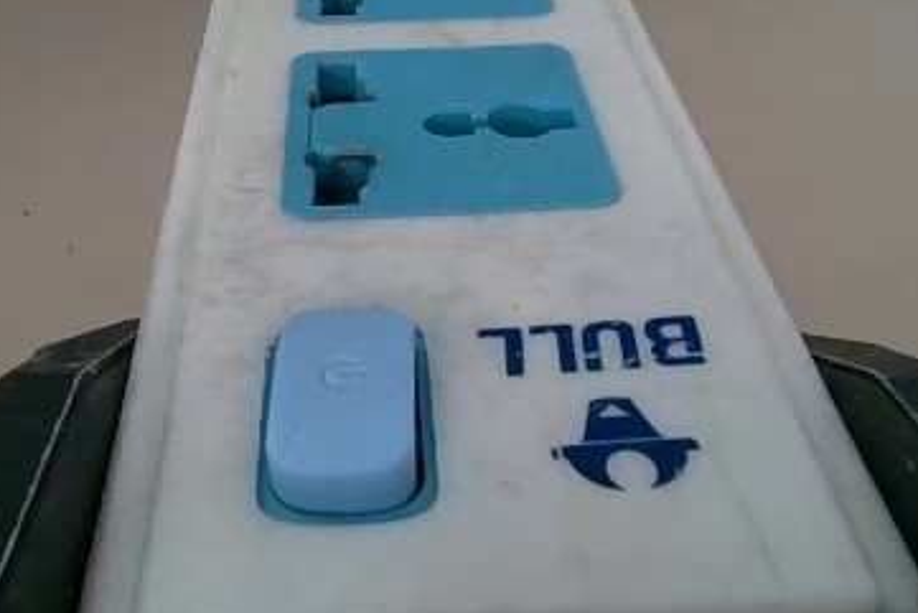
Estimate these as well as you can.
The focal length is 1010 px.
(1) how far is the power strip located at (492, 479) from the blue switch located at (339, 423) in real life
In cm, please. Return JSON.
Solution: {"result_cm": 1.1}
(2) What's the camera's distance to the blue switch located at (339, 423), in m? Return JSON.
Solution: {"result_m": 0.067}
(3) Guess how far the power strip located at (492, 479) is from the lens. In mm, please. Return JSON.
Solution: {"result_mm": 68}
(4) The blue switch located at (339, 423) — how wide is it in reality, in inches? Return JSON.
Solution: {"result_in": 0.4}
